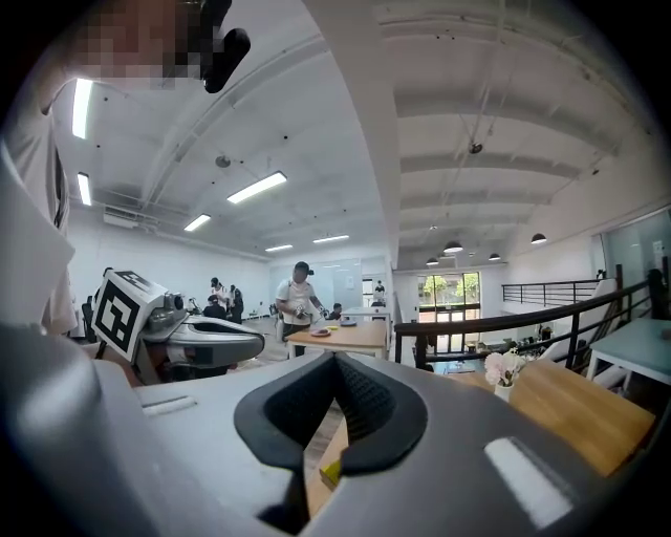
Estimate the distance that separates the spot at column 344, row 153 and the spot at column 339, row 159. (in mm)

about 186 millimetres

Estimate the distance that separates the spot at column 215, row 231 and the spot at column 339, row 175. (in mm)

about 4406 millimetres

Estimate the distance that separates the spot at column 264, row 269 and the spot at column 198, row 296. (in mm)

about 2842 millimetres

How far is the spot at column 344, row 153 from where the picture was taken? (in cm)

about 257.0 centimetres

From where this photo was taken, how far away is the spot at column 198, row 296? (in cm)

about 407.5 centimetres

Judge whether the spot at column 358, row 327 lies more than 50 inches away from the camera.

yes

